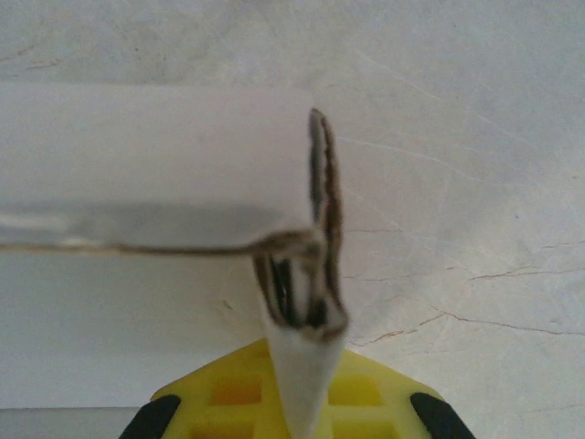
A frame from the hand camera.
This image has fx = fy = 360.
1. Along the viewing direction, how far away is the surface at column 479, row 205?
12.3cm.
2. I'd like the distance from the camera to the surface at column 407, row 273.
12.7cm.
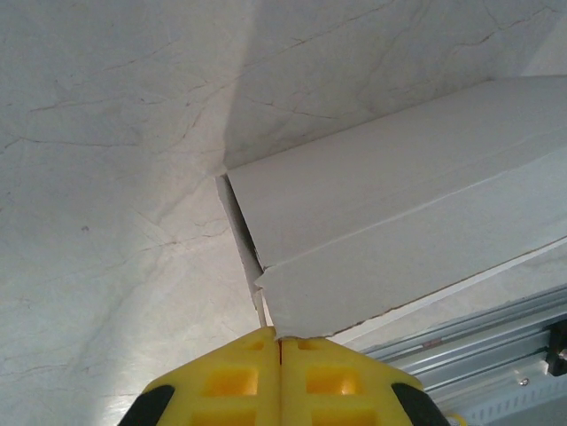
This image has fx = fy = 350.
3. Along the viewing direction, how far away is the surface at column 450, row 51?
22.5cm.
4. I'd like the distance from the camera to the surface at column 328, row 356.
7.3cm.
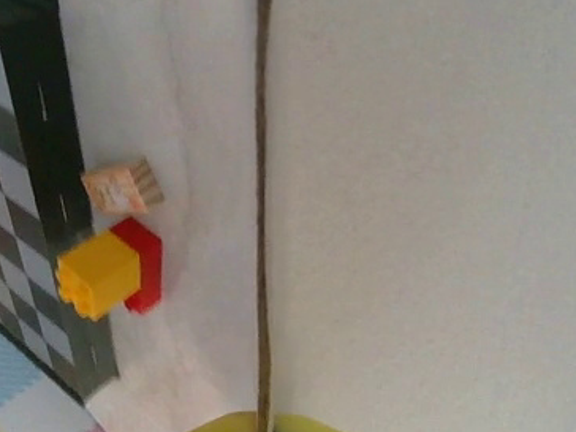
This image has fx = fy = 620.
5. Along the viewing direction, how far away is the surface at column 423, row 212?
25.2cm.
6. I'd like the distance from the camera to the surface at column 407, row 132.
23.8cm.
